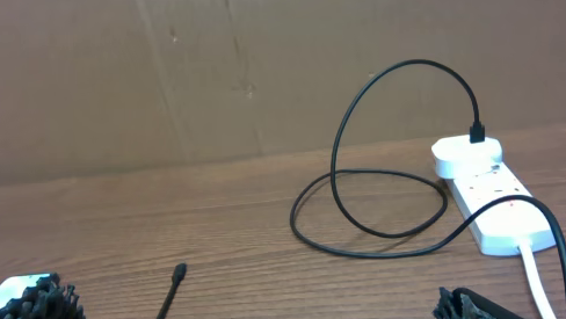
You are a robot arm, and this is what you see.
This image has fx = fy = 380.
**Say which is more distant from the camera: pixel (544, 301) or pixel (463, 43).**
pixel (463, 43)

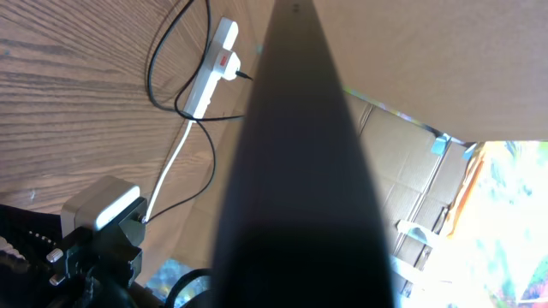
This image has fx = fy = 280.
**Say which is more distant from the camera: pixel (187, 68) or pixel (151, 259).**
pixel (151, 259)

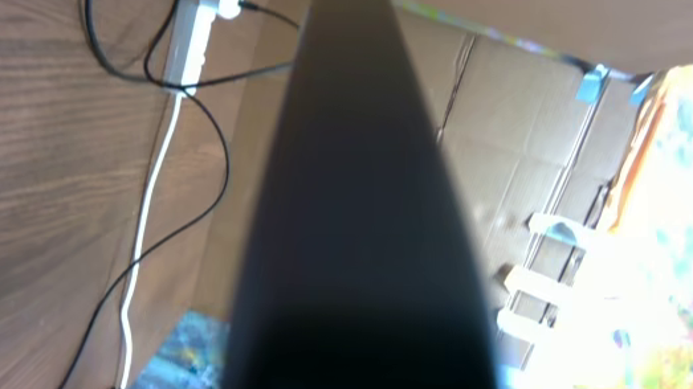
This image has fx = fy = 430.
**Say which is more distant from the camera: pixel (163, 297) or pixel (25, 387).**
pixel (163, 297)

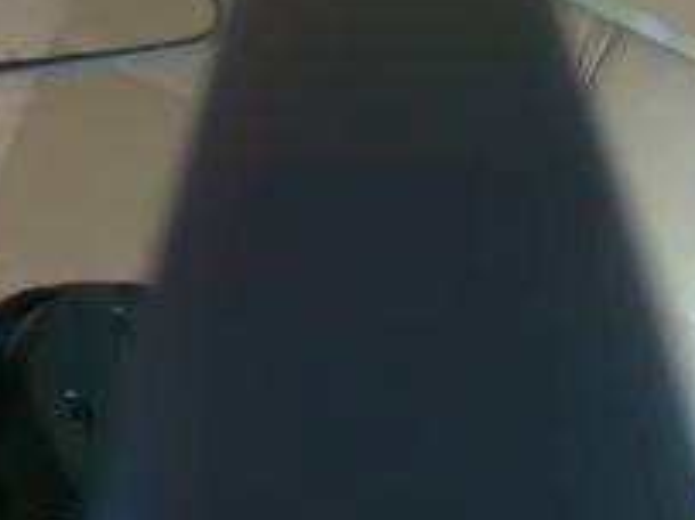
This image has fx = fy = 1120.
**Say which is more distant from the camera: pixel (142, 35) or pixel (97, 398).**
pixel (142, 35)

